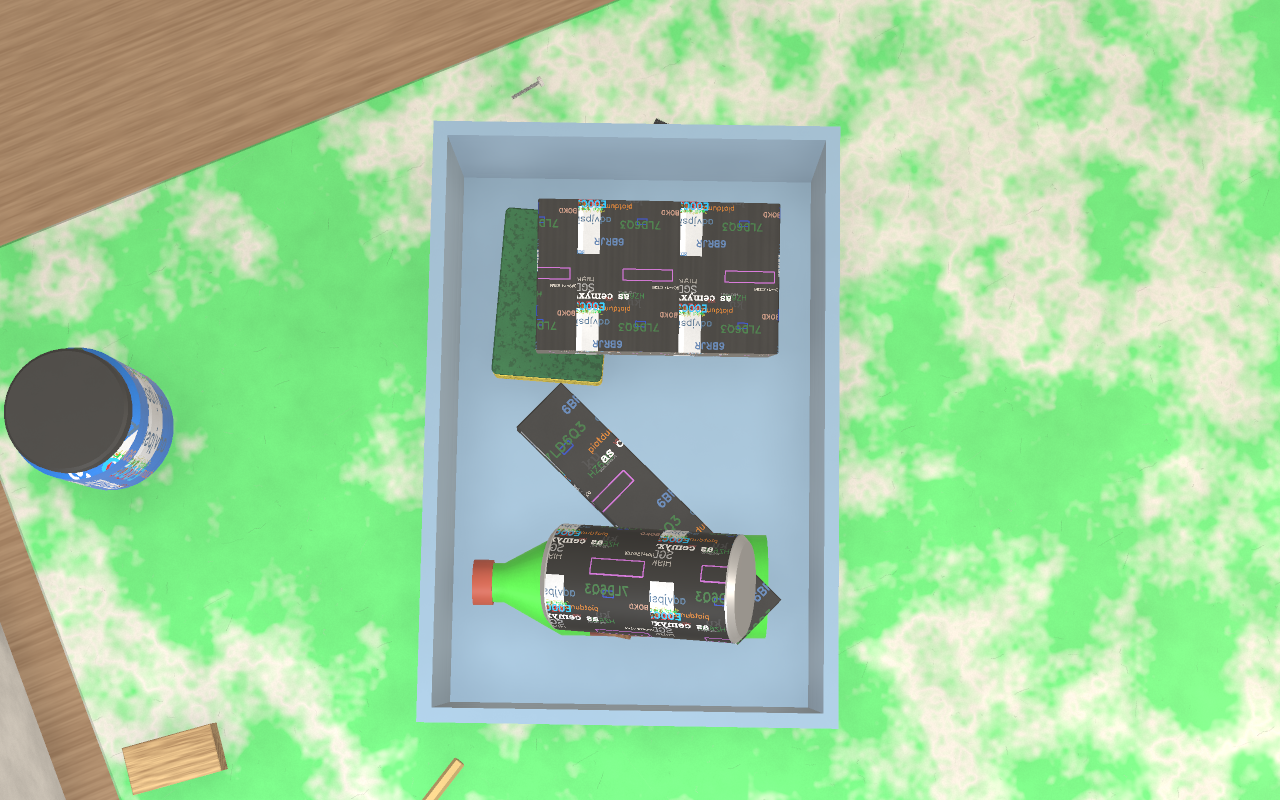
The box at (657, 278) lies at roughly one hundred twenty-eight centimetres from the camera.
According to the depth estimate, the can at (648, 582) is one hundred eighteen centimetres from the camera.
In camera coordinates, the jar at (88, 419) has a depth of one hundred twenty-five centimetres.
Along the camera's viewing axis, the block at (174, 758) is one hundred thirty-one centimetres out.
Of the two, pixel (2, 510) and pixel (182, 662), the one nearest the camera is pixel (182, 662).
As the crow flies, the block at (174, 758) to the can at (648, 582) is thirty-six centimetres.
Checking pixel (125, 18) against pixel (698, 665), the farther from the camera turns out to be pixel (125, 18).
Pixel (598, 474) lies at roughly one hundred twenty-three centimetres from the camera.
